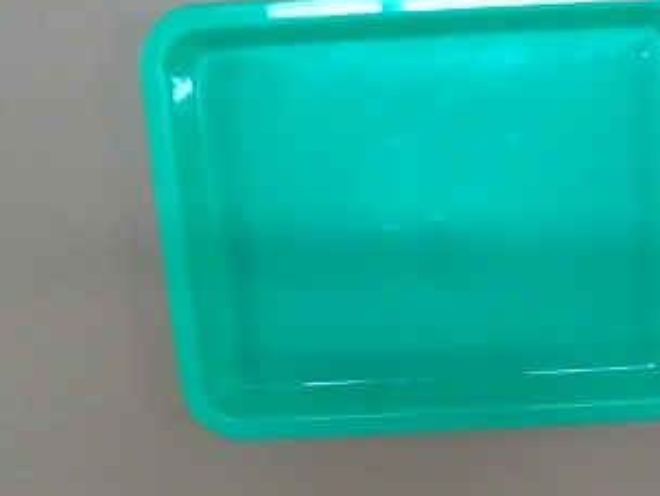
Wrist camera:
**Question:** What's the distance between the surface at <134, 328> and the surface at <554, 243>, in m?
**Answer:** Estimated: 0.275 meters.

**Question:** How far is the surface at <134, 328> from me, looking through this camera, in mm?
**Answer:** It's roughly 570 millimeters from the lens.

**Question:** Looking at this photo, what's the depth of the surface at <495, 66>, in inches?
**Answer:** Maybe 19.8 inches.

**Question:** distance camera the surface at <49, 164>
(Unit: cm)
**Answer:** 55.6 centimeters, roughly.

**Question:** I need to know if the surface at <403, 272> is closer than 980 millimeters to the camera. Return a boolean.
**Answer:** True

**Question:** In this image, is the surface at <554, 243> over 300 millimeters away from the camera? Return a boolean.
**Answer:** True

